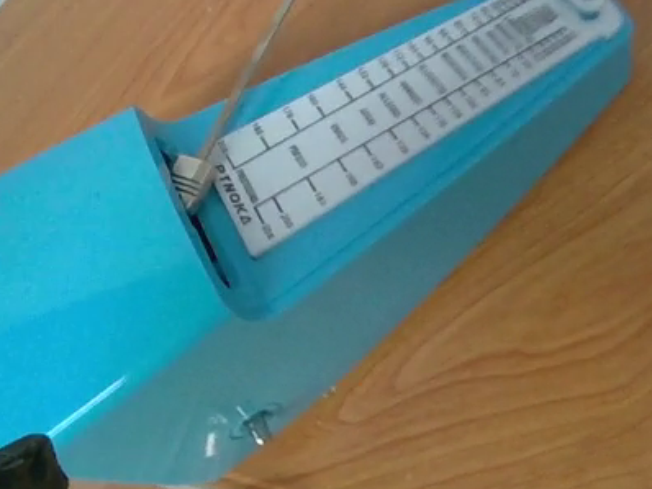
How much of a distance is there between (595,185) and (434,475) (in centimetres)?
10.7

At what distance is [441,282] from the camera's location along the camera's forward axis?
0.221 metres

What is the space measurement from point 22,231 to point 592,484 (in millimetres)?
175

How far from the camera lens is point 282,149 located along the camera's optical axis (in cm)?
18.7

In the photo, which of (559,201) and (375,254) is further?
(559,201)

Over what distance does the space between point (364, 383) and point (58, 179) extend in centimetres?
12.2

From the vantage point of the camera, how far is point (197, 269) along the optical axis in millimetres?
159

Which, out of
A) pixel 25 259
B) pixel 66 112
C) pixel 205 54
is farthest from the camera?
pixel 66 112

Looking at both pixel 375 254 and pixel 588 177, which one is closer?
pixel 375 254

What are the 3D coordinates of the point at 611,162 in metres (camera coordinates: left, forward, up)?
(-0.090, 0.196, 0.026)

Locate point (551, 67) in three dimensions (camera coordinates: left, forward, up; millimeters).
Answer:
(-63, 176, 49)

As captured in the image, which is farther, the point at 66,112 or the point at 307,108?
the point at 66,112

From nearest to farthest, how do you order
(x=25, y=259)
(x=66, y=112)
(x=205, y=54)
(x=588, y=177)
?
(x=25, y=259) → (x=588, y=177) → (x=205, y=54) → (x=66, y=112)

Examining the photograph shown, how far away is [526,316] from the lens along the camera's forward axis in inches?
7.92

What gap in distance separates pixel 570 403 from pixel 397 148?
0.303 feet

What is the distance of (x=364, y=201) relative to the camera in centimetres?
17.4

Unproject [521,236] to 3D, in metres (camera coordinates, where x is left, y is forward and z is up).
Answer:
(-0.065, 0.208, 0.003)

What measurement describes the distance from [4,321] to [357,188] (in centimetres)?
9.7

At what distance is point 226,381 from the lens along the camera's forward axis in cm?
17.8

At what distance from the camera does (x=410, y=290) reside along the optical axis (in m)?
0.205

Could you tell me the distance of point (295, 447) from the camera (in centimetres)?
24.2

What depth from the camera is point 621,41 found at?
0.177m

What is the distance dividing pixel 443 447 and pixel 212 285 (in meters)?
0.101
